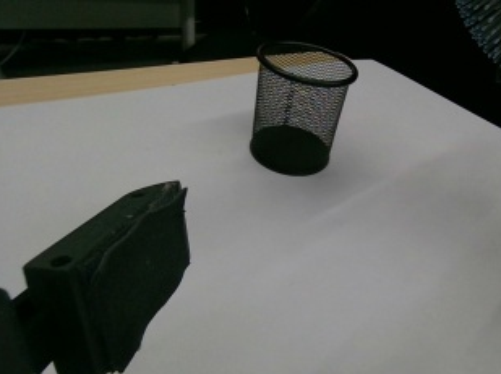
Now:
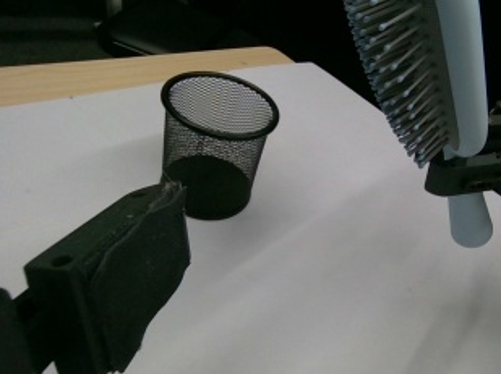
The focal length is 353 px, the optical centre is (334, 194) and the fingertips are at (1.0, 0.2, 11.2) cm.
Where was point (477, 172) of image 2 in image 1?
out of view
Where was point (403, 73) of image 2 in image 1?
out of view
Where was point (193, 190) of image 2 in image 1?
[279, 149]
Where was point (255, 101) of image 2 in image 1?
[334, 64]
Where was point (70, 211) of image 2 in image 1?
[180, 164]
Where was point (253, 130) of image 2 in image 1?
[336, 79]
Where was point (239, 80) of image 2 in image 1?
[321, 49]
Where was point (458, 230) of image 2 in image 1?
out of view
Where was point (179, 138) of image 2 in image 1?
[270, 97]
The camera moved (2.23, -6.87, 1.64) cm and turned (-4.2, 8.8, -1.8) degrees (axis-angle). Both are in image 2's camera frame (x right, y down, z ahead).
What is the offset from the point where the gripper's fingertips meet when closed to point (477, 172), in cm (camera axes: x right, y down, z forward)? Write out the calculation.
Same point in image 1: out of view, so can't triangulate
Depth by eye ≈ 19.8 cm
Right of the camera = (x - centre x) × depth / focal length = (477 - 334) × 19.8 / 353 = 8.0 cm
Down from the camera = (y - centre y) × depth / focal length = (172 - 194) × 19.8 / 353 = -1.2 cm
Offset = (right, down, depth) - fingertips = (8.0, -1.2, 19.8) - (1.0, 0.2, 11.2) = (7.0, -1.4, 8.6) cm
Between the fingers? no
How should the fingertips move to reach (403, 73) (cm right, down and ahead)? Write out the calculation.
Same point in image 1: out of view, so can't triangulate
Depth by eye ≈ 15.1 cm
Right of the camera = (x - centre x) × depth / focal length = (403 - 334) × 15.1 / 353 = 3.0 cm
Down from the camera = (y - centre y) × depth / focal length = (73 - 194) × 15.1 / 353 = -5.2 cm
Offset = (right, down, depth) - fingertips = (3.0, -5.2, 15.1) - (1.0, 0.2, 11.2) = (2.0, -5.4, 3.9) cm
Between the fingers? no
